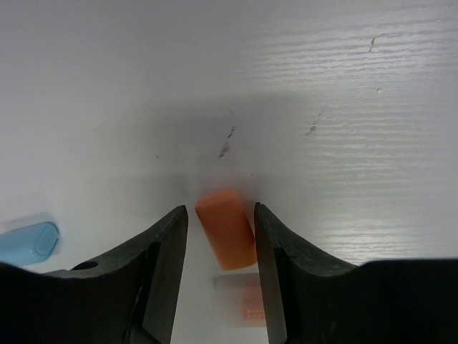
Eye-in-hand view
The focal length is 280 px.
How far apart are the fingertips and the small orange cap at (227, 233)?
0.013 metres
